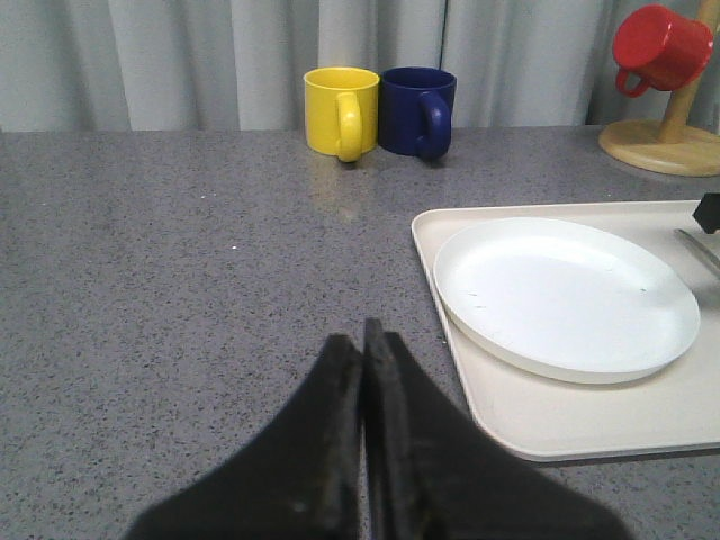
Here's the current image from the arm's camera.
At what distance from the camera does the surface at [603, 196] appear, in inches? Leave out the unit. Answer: 22.3
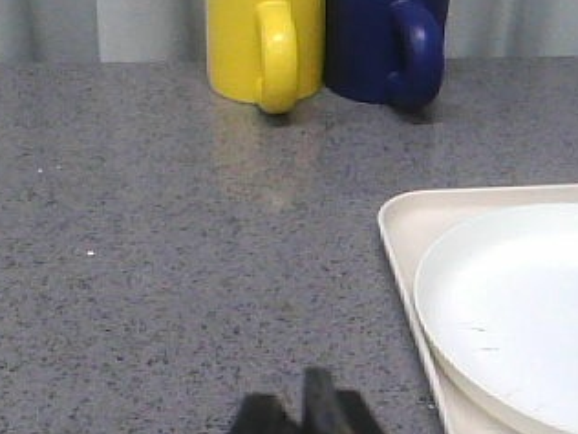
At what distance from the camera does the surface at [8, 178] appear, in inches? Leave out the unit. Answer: 21.6
